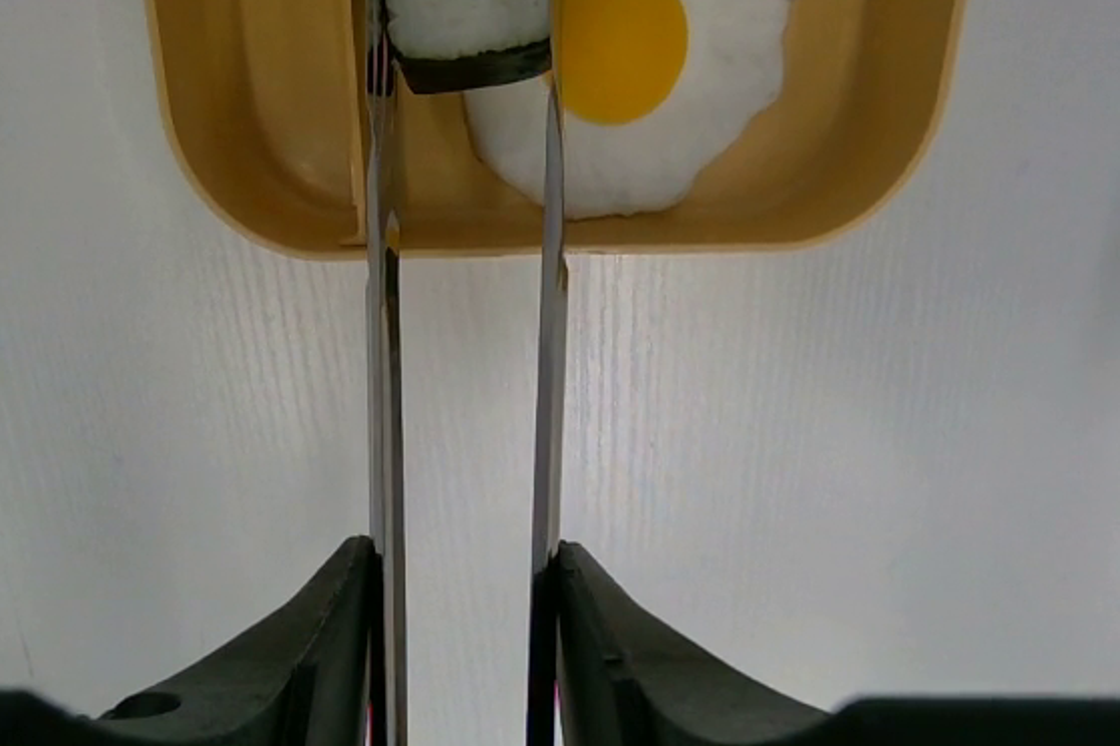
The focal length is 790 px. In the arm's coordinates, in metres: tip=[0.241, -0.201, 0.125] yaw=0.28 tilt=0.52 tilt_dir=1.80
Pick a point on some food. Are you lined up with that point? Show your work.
Food: pixel (462, 29)
Where the gripper would land: (465, 401)
Error right in the image ≈ -0.002 m
Error up in the image ≈ 0.102 m
Image right, in the arm's axes = (cos(yaw), sin(yaw)) = (cos(0.28), sin(0.28)) = (0.961, 0.276)
Image up, in the arm's axes = (-sin(yaw), cos(yaw)) = (-0.276, 0.961)
Move = error right × image right + error up × image up = -0.002 × (0.961, 0.276) + 0.102 × (-0.276, 0.961) = (-0.030, 0.097) m
New position = tip + move = (0.241, -0.201) + (-0.030, 0.097) = (0.211, -0.104) m
Distance to move = √((-0.030)² + 0.097²) = 0.102 m
Lined up (within 0.02 m)? 0.102 ≥ 0.02, so no
